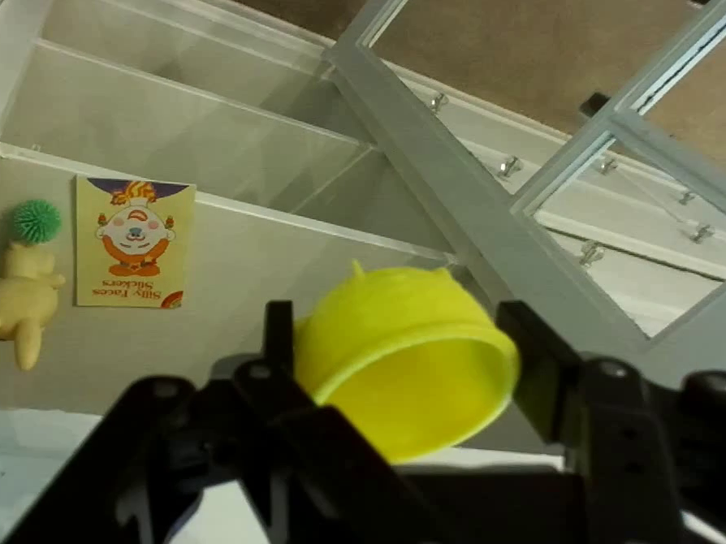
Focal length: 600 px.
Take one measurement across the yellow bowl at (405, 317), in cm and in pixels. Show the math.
Actual size ≈ 6.1 cm
Edges: (331, 291), (484, 428)
Apparent size = sqrt((484 - 331)^2 + (428 - 291)^2) = 205 px
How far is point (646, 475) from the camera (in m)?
0.086
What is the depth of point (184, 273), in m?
0.594
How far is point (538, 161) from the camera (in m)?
1.095
